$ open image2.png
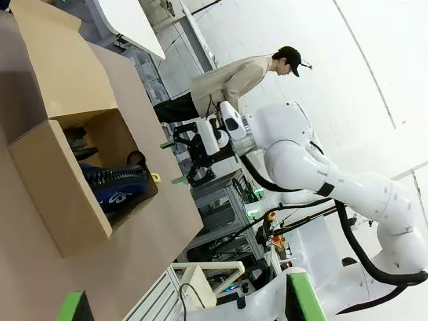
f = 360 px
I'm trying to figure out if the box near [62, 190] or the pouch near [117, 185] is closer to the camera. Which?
box
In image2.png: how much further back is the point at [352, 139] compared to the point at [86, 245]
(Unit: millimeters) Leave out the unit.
3685
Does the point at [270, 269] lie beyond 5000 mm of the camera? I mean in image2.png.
no
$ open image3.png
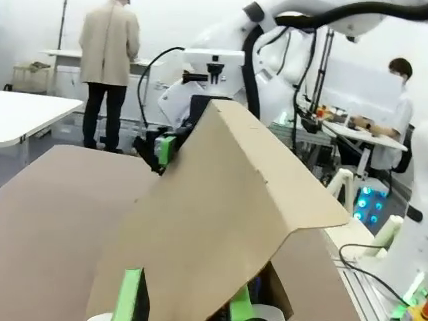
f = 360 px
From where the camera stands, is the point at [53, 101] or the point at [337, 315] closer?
point at [337, 315]
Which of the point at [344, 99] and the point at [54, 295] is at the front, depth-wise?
point at [54, 295]
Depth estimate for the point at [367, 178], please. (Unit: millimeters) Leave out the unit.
2622
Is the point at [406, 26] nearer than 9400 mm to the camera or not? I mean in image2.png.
yes
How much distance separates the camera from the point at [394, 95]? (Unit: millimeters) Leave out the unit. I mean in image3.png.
2174
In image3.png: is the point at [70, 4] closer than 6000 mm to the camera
yes
